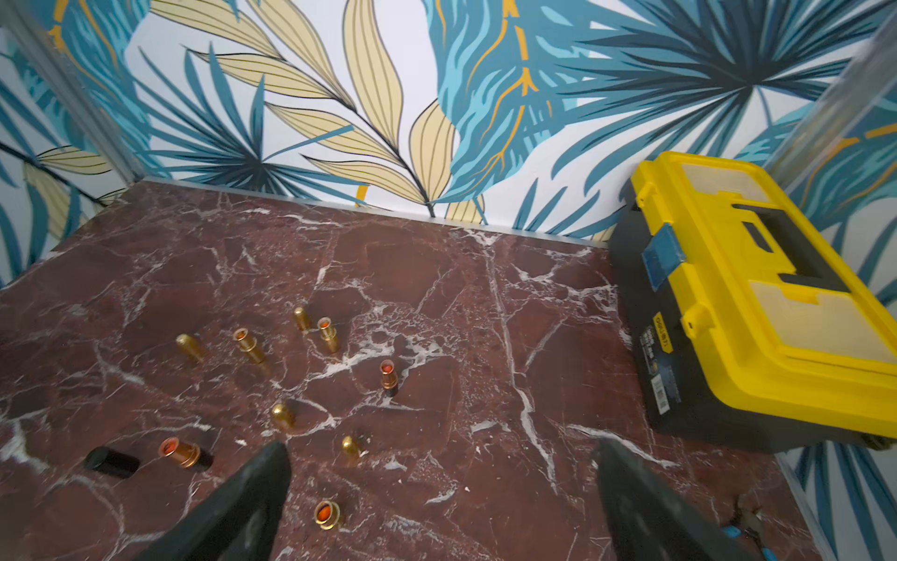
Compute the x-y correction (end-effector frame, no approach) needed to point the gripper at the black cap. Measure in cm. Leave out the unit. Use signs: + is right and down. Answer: -33.9, +20.7
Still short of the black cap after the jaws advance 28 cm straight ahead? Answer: no
